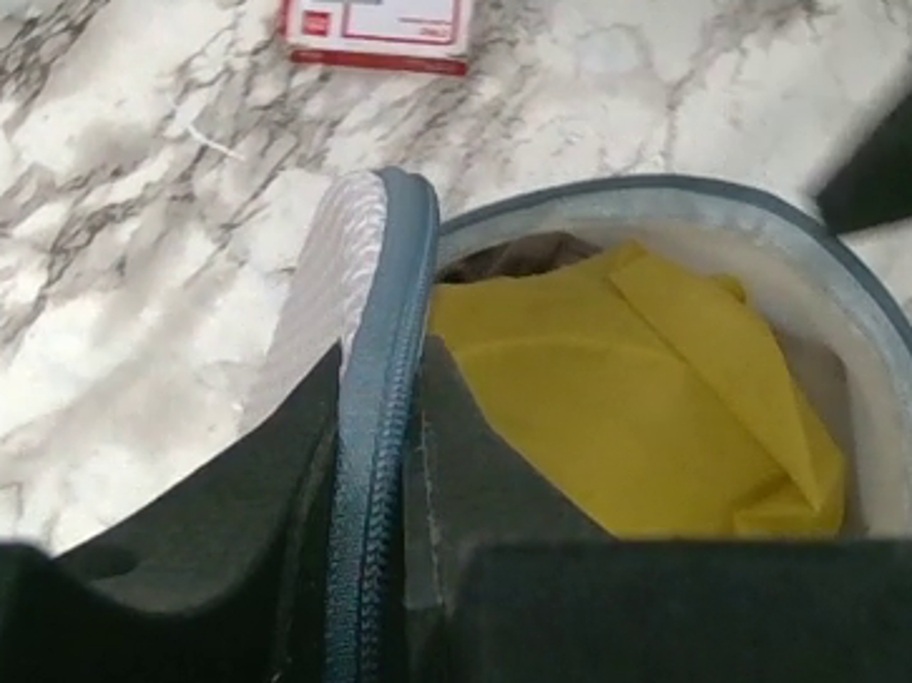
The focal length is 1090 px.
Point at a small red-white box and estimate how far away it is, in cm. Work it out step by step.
Location: (375, 16)
Opposite edges: (283, 8), (471, 24)
Span in pixels = √((471 - 283)² + (24 - 8)²) = 189 px
Physical span ≈ 7.1 cm
Distance = focal length × physical span / span in pixels = 1090 × 7.1 / 189 = 40.9 cm
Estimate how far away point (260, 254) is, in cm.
40.0
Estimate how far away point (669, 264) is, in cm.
26.2
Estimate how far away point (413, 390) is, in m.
0.117
